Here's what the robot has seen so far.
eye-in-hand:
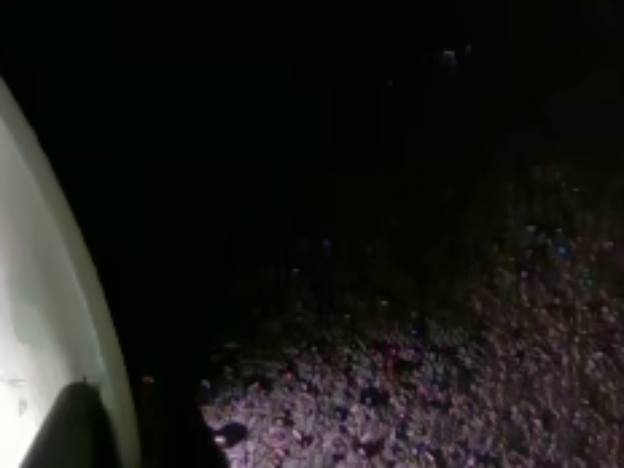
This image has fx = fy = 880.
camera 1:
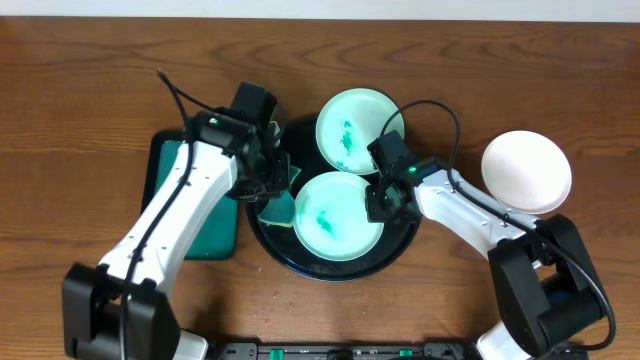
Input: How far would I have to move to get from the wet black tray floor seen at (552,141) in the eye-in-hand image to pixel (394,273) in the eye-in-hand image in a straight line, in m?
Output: 0.022 m
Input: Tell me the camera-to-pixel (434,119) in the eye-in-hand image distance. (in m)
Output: 0.096 m
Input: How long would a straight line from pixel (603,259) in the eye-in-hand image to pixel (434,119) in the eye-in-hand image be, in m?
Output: 0.024 m
